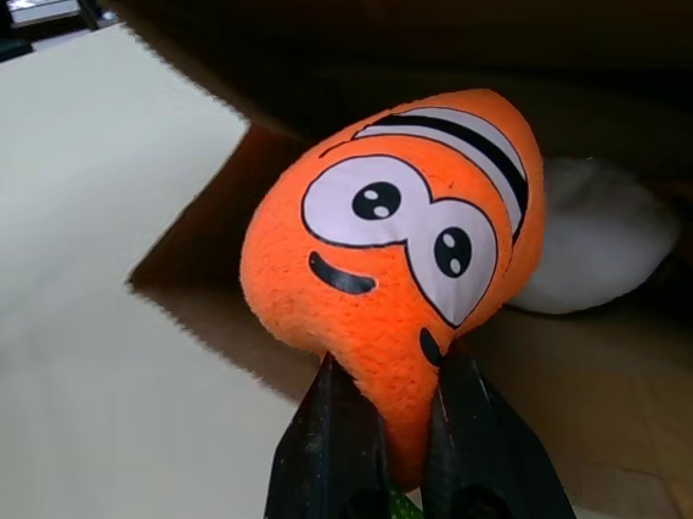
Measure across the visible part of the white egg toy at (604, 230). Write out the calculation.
True size ≈ 5.5 cm
Opposite edges: (585, 308), (620, 168)
Size in pixels = √((620 − 585)² + (308 − 168)²) = 144 px
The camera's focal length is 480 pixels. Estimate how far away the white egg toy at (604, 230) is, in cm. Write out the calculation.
Depth = focal length × true size ÷ size in pixels = 480 × 5.5 ÷ 144 = 18.3 cm
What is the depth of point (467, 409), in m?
0.07
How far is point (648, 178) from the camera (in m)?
0.18
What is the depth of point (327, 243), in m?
0.08
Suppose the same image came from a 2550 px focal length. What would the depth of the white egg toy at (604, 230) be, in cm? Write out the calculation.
Depth = focal length × true size ÷ size in pixels = 2550 × 5.5 ÷ 144 = 97.4 cm
